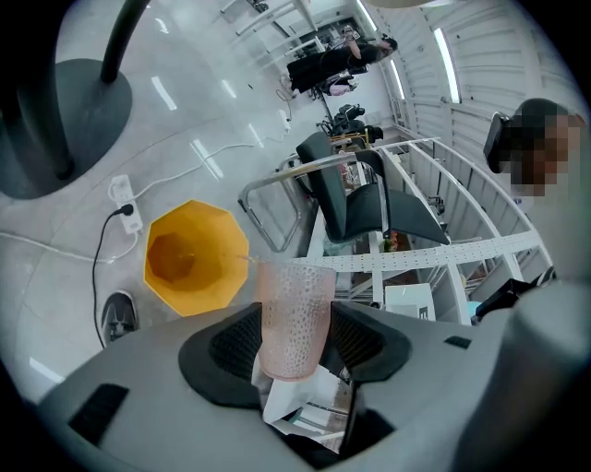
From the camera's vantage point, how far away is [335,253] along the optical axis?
1199 mm

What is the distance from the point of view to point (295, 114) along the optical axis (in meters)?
1.512

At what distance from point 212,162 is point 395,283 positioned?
1.603 m

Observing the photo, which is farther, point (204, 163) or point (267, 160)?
point (267, 160)

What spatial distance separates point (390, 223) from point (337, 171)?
453 millimetres

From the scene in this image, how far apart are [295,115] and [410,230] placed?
1941 millimetres

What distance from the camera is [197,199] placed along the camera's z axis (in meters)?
0.480

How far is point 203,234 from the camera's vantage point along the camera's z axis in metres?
0.374

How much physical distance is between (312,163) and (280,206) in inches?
23.47

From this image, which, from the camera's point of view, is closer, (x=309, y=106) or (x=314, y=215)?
(x=314, y=215)

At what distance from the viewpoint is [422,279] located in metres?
0.907

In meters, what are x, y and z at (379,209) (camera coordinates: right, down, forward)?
(0.415, -0.120, 0.638)

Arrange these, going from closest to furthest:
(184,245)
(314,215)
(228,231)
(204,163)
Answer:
(228,231) < (184,245) < (204,163) < (314,215)

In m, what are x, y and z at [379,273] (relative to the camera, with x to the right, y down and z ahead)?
(0.447, 0.218, 0.677)

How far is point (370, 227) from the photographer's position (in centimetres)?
58.2

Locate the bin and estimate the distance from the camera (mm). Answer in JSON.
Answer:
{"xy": [198, 282], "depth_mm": 360}

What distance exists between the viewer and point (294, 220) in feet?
3.821

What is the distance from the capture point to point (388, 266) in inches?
26.19

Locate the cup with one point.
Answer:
(293, 319)

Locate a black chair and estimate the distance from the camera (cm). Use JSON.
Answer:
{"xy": [360, 193], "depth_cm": 85.3}
